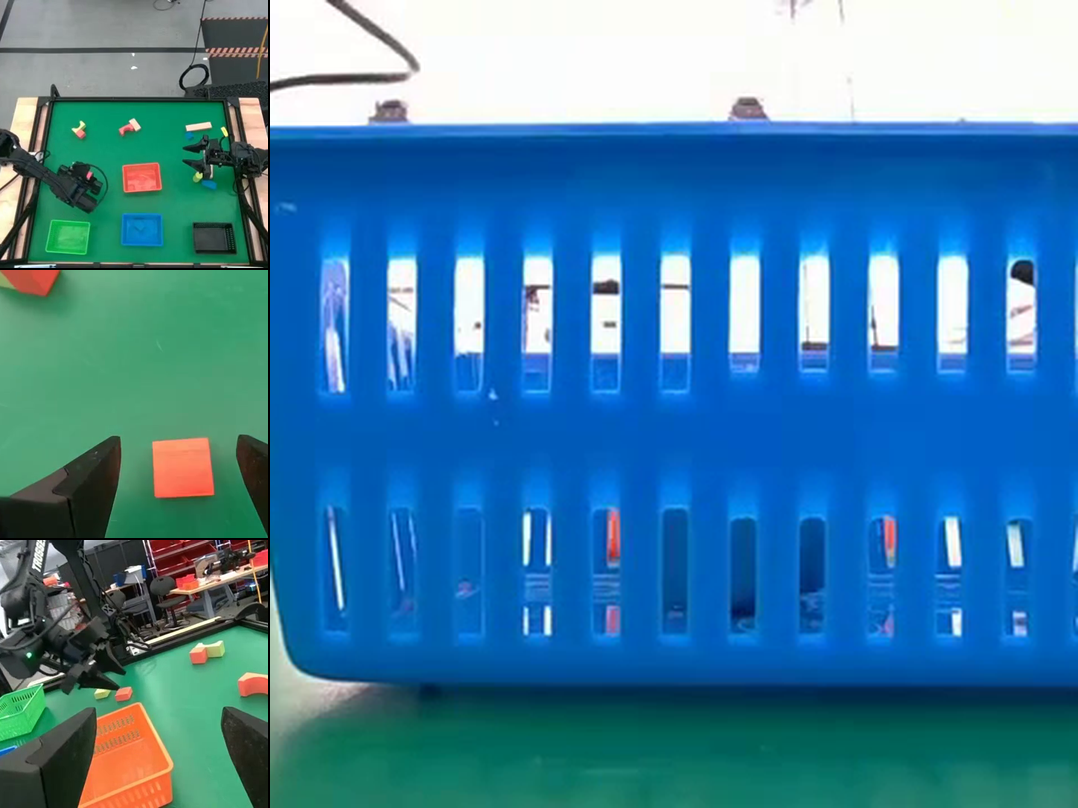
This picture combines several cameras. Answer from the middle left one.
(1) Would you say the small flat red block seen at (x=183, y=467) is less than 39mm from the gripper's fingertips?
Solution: Yes.
